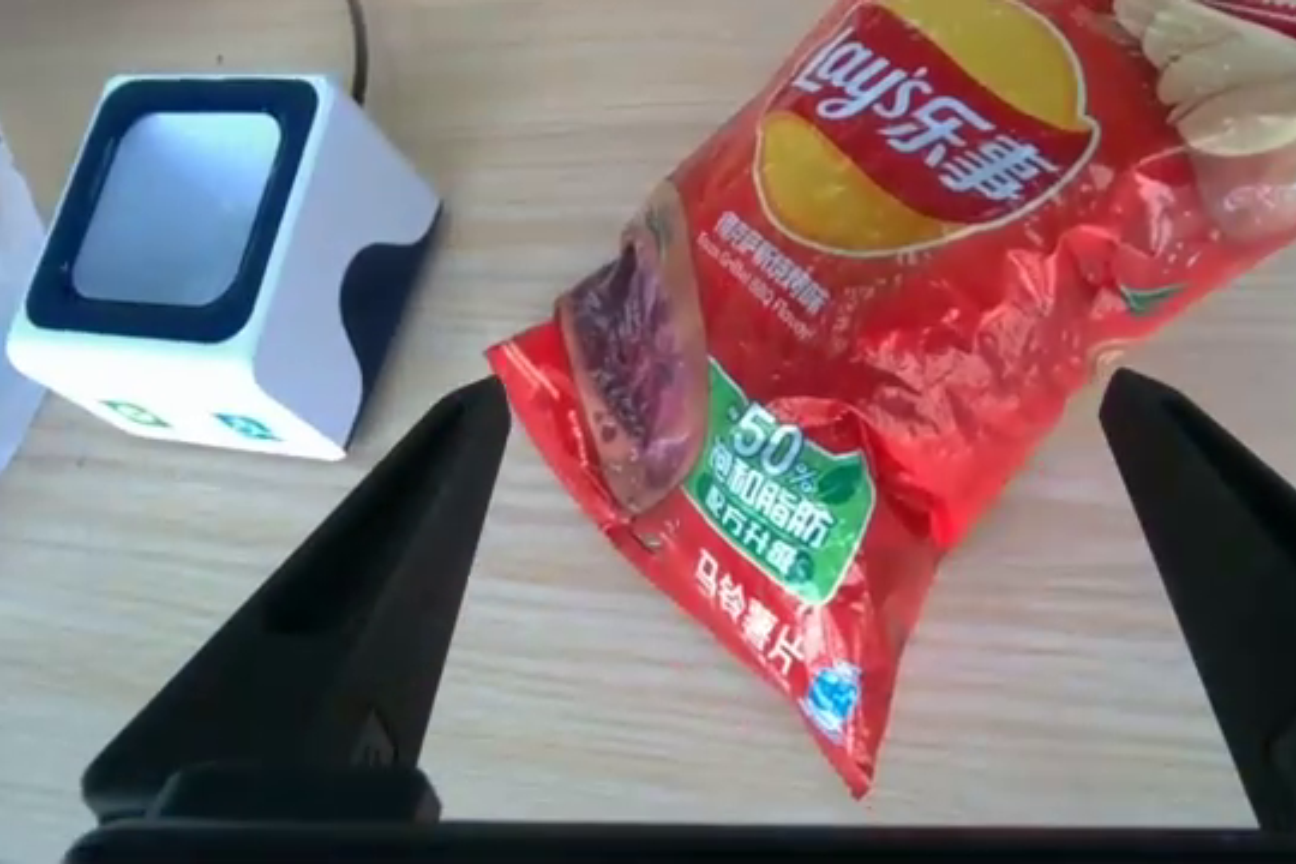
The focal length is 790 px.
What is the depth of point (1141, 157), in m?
0.167
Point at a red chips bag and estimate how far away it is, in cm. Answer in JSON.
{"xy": [901, 361], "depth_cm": 17.1}
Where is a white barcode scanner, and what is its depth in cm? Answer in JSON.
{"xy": [195, 241], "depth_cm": 24.7}
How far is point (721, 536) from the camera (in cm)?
19.3
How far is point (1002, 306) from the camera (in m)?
0.168
